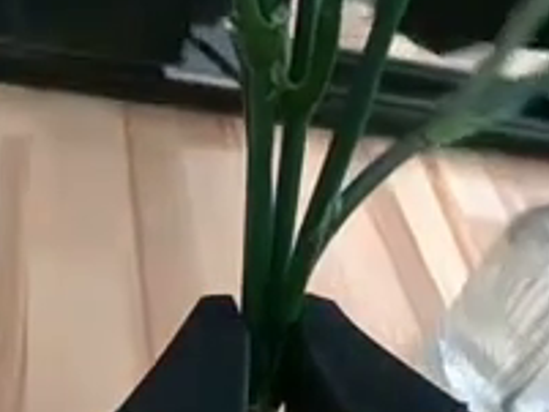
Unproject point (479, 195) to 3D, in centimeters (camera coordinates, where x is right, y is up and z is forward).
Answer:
(12.8, 0.7, 57.5)

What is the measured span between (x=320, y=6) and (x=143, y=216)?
36.2cm

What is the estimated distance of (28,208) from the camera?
431mm

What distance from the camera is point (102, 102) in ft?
1.700

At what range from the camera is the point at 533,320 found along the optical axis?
0.390 meters

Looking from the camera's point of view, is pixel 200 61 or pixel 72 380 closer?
pixel 72 380

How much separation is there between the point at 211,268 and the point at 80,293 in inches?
2.80

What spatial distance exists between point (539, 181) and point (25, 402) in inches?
15.45

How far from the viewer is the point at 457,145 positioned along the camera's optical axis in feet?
2.002

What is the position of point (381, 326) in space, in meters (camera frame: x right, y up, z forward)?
(0.052, -0.060, 0.452)

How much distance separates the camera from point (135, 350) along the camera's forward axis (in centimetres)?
38.7

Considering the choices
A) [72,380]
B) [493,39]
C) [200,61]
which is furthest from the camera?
[200,61]

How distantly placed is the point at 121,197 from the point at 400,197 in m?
0.176

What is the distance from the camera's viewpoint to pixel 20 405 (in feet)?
1.142

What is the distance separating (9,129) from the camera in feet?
1.545

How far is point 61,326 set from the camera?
38.4 centimetres
